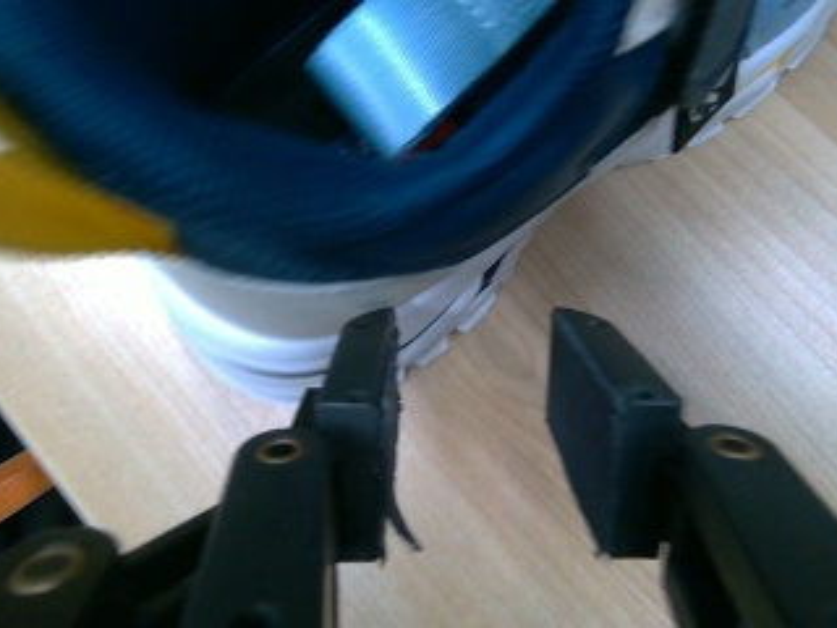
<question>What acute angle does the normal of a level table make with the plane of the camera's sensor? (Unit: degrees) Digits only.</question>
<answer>84</answer>
